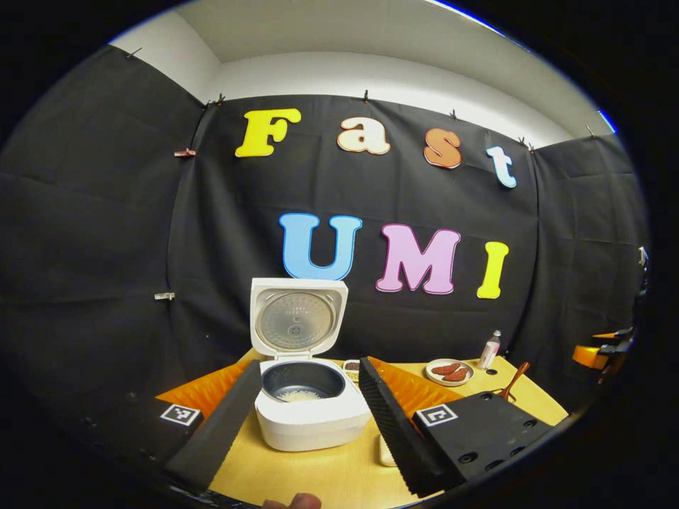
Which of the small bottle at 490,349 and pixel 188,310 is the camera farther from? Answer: pixel 188,310
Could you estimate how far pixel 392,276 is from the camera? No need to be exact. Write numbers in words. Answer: ninety centimetres
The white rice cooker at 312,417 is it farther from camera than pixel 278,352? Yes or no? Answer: no
